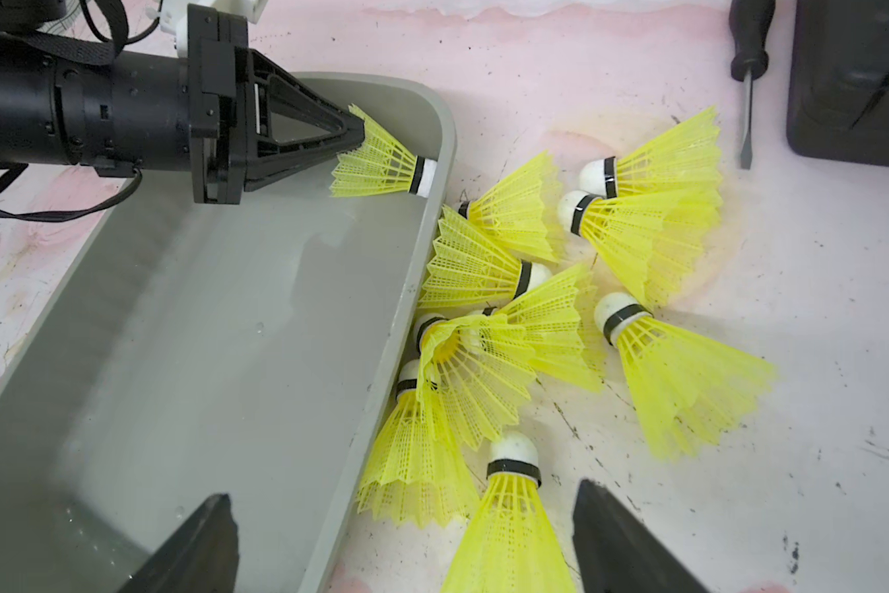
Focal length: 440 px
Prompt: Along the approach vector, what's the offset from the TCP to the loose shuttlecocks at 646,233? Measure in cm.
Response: 15.2 centimeters

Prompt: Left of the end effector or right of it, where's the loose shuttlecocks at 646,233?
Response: Right

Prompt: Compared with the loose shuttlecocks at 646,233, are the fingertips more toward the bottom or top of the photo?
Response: Bottom

